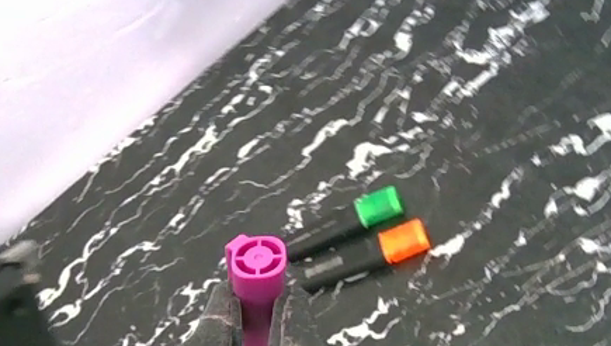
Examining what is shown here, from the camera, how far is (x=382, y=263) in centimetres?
47.7

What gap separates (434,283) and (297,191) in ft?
0.54

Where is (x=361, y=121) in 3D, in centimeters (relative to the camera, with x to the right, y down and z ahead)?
(5.3, -4.7, 58.1)

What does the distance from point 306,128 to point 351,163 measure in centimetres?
7.1

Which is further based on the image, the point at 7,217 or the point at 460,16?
the point at 7,217

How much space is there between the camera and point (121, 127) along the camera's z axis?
2.374 feet

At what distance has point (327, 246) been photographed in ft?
1.68

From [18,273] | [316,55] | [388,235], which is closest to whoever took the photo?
[18,273]

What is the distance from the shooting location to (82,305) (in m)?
0.59

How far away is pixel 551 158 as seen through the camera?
483 mm

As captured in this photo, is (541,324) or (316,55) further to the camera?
(316,55)

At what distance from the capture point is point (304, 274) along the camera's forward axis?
19.81 inches

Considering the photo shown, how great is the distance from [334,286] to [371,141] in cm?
14.4

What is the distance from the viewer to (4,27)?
0.61 m

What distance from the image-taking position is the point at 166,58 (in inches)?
28.65

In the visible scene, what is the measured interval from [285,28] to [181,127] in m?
0.16

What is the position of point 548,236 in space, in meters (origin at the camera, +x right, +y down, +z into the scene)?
(0.178, 0.047, 0.446)

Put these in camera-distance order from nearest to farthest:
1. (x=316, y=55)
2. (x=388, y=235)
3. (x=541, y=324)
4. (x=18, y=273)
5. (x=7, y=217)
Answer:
(x=18, y=273) → (x=541, y=324) → (x=388, y=235) → (x=316, y=55) → (x=7, y=217)

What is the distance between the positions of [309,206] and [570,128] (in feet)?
0.74

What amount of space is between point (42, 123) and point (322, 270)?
0.39 m

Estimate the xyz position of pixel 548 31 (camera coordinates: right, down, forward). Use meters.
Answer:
(0.216, -0.124, 0.557)

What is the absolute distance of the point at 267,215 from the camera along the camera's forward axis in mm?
563

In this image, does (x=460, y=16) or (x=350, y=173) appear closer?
(x=350, y=173)
